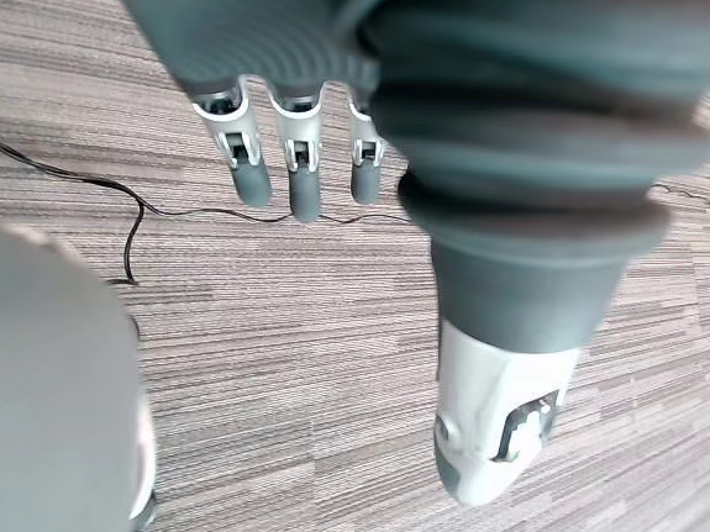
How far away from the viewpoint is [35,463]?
10.8cm

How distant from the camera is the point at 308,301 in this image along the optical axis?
617 millimetres

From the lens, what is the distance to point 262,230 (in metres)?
0.601

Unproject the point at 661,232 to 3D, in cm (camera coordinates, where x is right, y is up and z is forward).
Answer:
(4.5, 0.5, 5.4)

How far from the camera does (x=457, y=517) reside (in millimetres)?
683

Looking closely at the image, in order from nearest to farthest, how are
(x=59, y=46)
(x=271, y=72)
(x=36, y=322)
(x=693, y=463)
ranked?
1. (x=271, y=72)
2. (x=36, y=322)
3. (x=59, y=46)
4. (x=693, y=463)

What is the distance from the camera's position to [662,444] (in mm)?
997

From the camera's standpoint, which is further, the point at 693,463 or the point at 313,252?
the point at 693,463

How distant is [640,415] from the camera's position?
3.160 feet

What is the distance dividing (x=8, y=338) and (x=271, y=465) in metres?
0.530

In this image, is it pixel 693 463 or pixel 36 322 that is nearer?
pixel 36 322

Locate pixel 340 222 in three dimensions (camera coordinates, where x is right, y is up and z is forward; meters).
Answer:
(-0.026, 0.075, 0.657)

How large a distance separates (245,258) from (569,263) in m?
0.569

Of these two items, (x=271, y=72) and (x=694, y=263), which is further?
(x=694, y=263)

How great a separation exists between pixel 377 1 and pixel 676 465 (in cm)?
146.5

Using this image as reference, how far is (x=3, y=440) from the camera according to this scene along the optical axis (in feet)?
0.339

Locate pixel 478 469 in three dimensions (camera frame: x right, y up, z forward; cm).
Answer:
(2.9, -4.8, 8.5)

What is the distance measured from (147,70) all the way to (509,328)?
65.1cm

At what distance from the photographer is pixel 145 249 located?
0.529 metres

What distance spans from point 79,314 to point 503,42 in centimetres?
15.5

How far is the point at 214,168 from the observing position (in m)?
0.579

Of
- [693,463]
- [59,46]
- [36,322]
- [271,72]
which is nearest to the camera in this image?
[271,72]

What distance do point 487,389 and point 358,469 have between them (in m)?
0.632
